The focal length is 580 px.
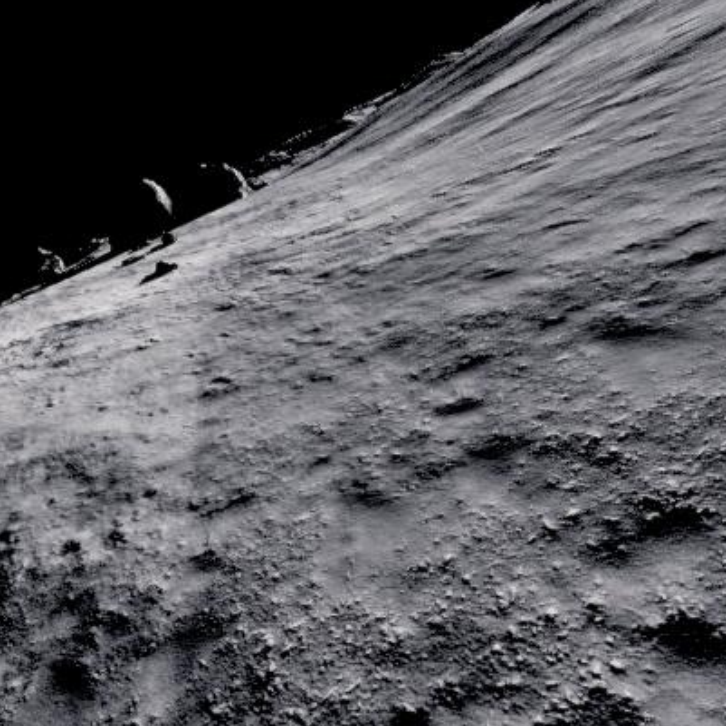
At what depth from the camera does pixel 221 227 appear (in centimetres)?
5321

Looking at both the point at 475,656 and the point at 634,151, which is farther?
the point at 634,151

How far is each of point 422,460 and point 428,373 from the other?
6.90 ft

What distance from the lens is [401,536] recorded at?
6879mm

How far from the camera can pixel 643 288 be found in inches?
336

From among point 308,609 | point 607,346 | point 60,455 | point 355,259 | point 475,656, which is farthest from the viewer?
point 355,259

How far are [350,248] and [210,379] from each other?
7.51 metres

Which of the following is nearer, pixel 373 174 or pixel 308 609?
pixel 308 609

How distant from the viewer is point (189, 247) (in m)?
45.4

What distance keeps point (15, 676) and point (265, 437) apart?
454cm

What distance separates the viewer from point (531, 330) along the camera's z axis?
9125 millimetres

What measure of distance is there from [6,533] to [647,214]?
43.8 ft

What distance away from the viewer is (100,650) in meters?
7.69

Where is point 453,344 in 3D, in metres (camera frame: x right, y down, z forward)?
(1.52, -0.36, 9.97)

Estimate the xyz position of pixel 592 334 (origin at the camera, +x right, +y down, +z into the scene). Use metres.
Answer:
(3.20, -0.45, 8.25)

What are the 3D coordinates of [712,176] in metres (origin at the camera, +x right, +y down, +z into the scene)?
(6.41, -3.46, 10.49)

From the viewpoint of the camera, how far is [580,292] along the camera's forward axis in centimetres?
935

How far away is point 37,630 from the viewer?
8538 millimetres

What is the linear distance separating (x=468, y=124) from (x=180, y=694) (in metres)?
36.0

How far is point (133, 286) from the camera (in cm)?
3379

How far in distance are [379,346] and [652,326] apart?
503cm

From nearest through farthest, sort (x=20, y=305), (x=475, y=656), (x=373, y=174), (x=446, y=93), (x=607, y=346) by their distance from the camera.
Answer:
1. (x=475, y=656)
2. (x=607, y=346)
3. (x=373, y=174)
4. (x=20, y=305)
5. (x=446, y=93)

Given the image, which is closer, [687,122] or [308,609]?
[308,609]
